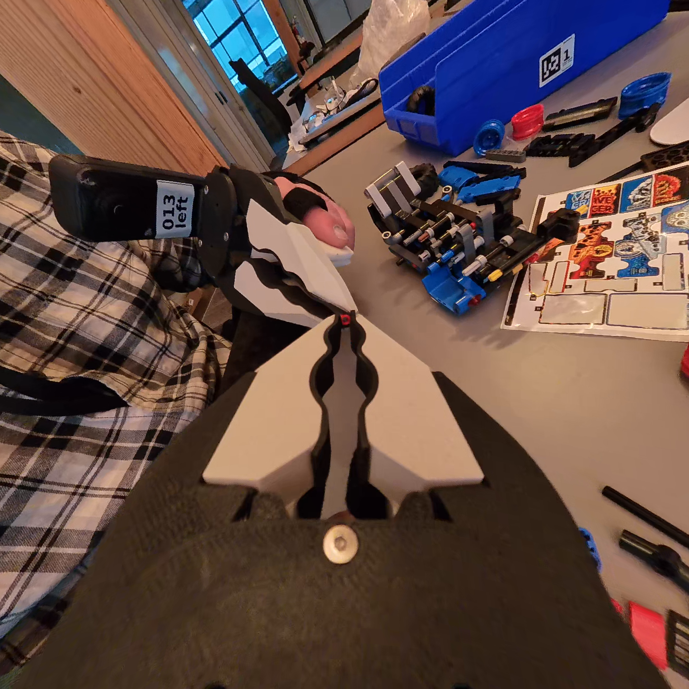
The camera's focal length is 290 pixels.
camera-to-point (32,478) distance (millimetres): 176
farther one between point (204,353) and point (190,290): point (190,290)
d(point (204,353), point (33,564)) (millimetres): 184
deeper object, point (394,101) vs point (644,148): point (394,101)
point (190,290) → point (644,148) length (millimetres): 519
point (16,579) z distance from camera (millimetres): 162
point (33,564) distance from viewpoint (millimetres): 168
